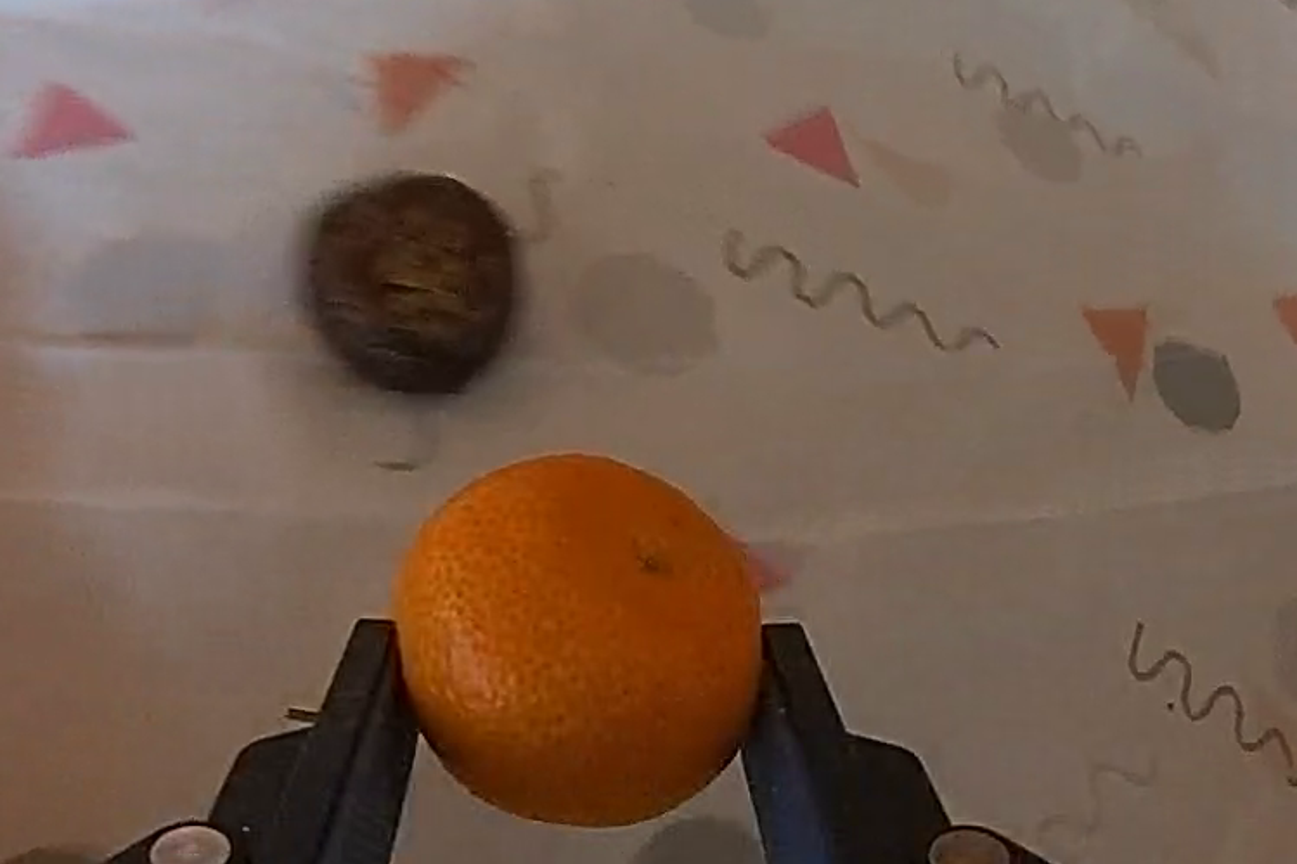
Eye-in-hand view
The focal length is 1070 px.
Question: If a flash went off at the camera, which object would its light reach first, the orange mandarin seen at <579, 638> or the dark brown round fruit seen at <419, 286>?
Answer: the orange mandarin

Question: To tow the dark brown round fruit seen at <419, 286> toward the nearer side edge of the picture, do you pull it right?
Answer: no

